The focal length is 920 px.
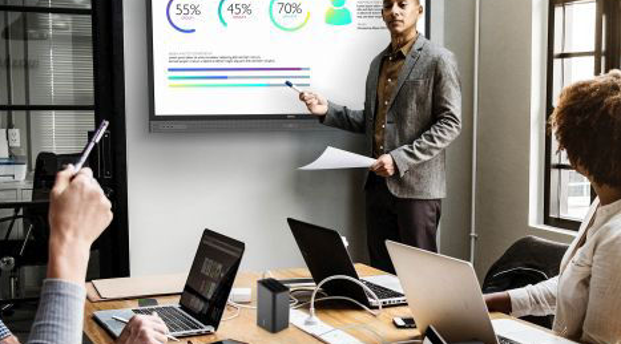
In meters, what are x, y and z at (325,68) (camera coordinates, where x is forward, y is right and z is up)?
(4.99, 0.08, 0.55)

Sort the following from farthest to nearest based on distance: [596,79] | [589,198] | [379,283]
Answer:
[589,198], [379,283], [596,79]

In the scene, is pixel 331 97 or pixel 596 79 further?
pixel 331 97

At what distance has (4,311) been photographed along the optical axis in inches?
187

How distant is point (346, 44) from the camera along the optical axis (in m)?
4.99

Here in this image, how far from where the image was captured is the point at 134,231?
502 centimetres

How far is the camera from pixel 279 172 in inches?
205

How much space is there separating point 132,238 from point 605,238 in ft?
10.9

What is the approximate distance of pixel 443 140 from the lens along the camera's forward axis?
4577 millimetres

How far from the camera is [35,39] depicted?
478 centimetres

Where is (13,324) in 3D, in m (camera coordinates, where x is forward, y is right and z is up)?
(4.71, -1.47, -0.76)

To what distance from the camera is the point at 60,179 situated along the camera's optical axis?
5.41 feet

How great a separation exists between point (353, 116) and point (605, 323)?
289 centimetres

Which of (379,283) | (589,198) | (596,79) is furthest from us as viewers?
(589,198)

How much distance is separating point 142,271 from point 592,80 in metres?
3.21

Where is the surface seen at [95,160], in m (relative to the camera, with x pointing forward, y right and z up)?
(4.94, -1.11, 0.06)

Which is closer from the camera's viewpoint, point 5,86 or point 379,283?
point 379,283

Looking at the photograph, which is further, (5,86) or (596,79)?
(5,86)

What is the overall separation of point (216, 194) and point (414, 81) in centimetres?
129

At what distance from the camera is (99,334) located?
8.55 ft

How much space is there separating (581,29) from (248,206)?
6.64 ft

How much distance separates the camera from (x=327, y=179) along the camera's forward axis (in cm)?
526

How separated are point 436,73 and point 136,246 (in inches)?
72.6
